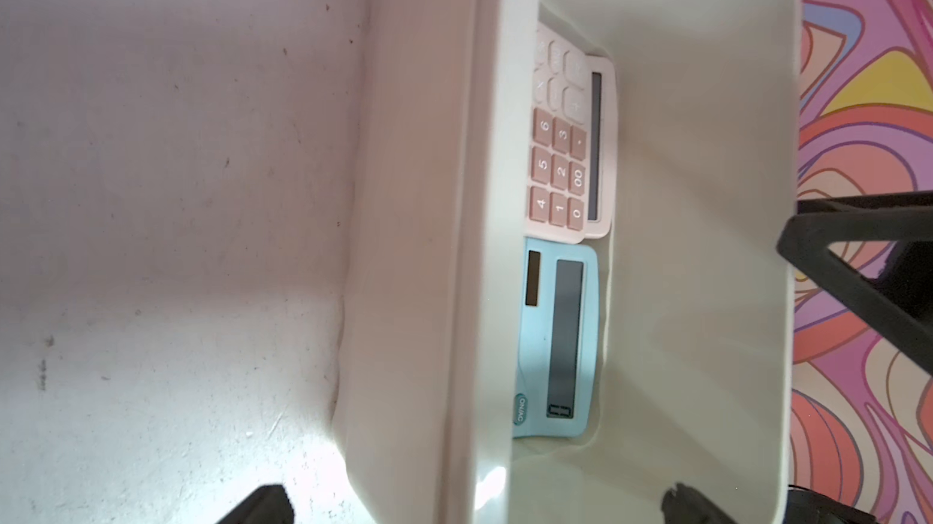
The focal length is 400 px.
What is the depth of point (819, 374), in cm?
60.4
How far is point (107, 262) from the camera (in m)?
0.15
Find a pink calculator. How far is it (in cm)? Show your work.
Position in the image: (572, 167)
Opposite edges: (566, 242), (580, 51)
Apparent size = sqrt((580 - 566)^2 + (242 - 51)^2) = 192 px
Real size ≈ 11.5 cm
Depth = focal length * real size / apparent size = 400 * 11.5 / 192 = 24.0 cm
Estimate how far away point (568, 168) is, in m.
0.25
